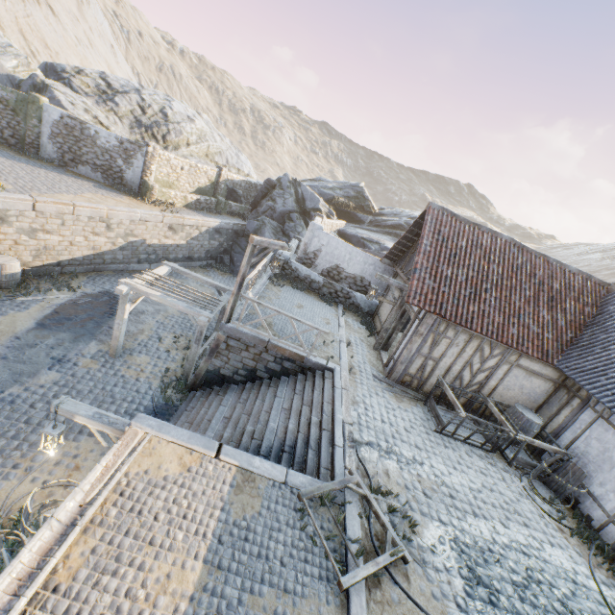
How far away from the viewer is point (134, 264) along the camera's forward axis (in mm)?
17625

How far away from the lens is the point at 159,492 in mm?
4840

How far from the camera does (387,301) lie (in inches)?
497

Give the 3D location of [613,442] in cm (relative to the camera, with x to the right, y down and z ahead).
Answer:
(839, 370, 843)

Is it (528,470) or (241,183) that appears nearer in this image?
(528,470)

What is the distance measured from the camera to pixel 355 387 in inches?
383

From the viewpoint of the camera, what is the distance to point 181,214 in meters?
19.0

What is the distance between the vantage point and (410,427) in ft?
29.7

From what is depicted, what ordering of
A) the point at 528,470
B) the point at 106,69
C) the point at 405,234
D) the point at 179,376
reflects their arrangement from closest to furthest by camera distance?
the point at 528,470
the point at 179,376
the point at 405,234
the point at 106,69

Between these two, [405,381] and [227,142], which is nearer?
[405,381]

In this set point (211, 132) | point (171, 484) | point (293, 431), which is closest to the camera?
point (171, 484)

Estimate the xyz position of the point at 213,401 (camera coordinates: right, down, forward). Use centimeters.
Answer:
(-316, 316, 1038)

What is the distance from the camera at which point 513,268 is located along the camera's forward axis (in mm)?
11094

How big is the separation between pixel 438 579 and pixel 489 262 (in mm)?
9466

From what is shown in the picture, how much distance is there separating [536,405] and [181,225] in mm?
19800

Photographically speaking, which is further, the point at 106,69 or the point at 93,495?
the point at 106,69

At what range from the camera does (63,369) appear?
395 inches

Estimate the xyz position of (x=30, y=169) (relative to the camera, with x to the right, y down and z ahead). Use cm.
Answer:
(-1415, -704, 1570)

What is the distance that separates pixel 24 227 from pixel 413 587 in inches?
679

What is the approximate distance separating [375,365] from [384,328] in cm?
172

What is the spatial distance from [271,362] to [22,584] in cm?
742

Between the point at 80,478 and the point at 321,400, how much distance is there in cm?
632

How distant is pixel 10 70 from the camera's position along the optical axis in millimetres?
19344
